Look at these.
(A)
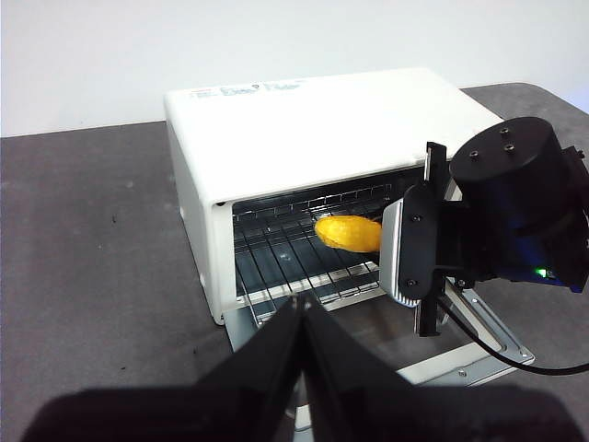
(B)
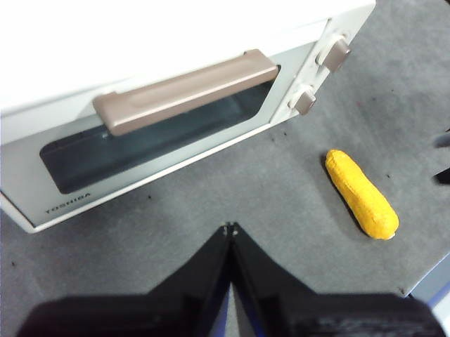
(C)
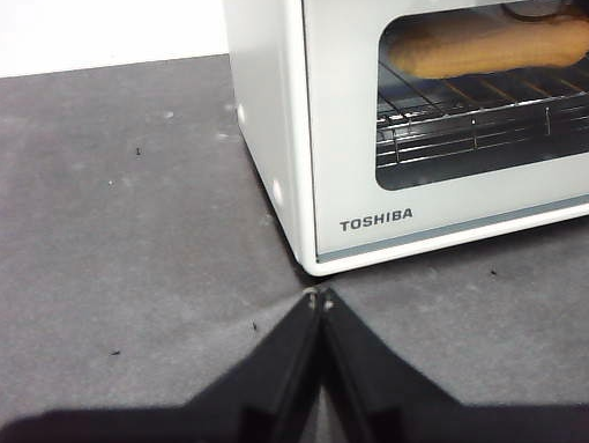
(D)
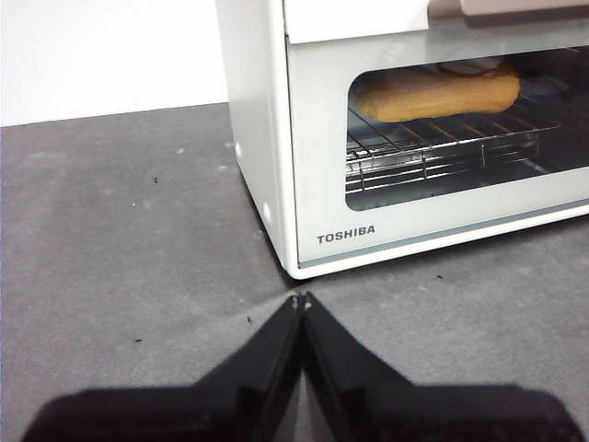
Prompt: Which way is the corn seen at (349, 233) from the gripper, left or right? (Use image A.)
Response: The corn seen at (349, 233)? right.

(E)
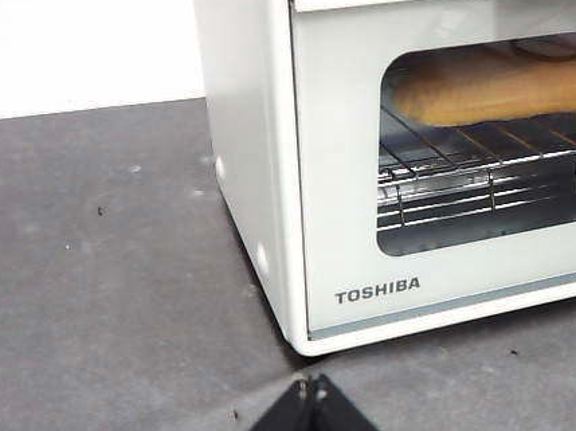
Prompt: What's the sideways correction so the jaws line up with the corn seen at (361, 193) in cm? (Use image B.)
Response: 16.4 centimeters right, more or less.

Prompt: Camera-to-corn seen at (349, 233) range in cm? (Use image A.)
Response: I'd say 33.1 centimeters.

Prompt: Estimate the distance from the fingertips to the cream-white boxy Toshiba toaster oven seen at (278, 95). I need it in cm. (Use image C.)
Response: My estimate: 14.1 centimeters.

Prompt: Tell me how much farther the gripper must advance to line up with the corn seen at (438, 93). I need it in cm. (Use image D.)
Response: Estimated 24.2 centimeters.

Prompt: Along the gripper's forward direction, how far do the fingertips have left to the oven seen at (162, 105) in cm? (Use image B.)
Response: Estimated 10.4 centimeters.

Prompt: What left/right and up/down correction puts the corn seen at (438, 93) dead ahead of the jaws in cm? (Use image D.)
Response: Shift it 10.8 centimeters right and 5.0 centimeters up.

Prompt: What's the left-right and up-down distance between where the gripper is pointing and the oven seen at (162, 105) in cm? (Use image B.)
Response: 4.5 centimeters left and 3.7 centimeters up to line up with the oven seen at (162, 105).

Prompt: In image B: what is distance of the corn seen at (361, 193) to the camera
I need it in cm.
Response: Roughly 40.4 centimeters from the viewpoint.

